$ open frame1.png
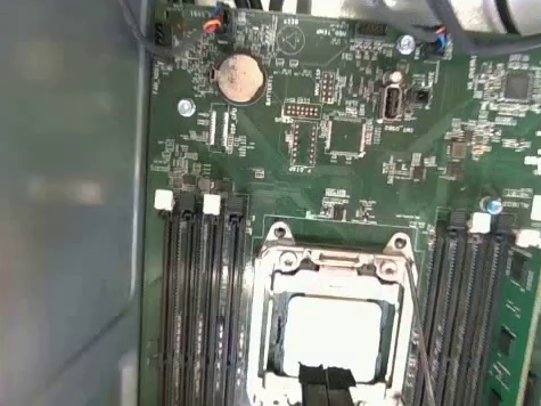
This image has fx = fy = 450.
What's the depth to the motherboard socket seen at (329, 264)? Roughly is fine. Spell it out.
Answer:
Twenty-one centimetres.
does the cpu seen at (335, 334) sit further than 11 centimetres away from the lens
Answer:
Yes.
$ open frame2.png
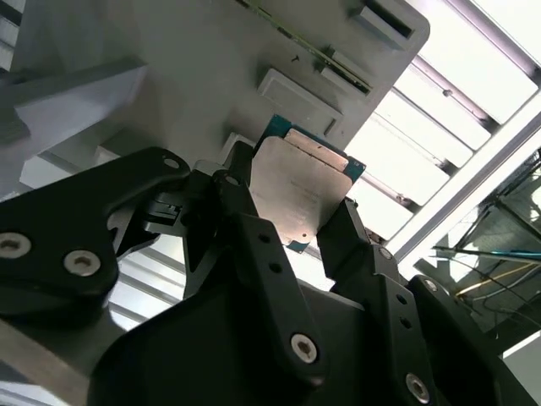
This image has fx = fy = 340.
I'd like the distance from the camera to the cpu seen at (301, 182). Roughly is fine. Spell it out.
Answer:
Fourteen centimetres.
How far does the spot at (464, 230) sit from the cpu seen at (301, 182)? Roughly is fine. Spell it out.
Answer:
One hundred twenty-nine centimetres.
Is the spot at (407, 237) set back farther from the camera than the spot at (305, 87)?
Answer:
Yes.
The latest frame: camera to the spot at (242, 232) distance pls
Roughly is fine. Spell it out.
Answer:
Nine centimetres.
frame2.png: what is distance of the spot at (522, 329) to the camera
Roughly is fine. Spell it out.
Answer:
One hundred eleven centimetres.
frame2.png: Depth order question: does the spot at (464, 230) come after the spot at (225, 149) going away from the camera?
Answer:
Yes.
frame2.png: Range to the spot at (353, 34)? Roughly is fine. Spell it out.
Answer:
Twenty-one centimetres.
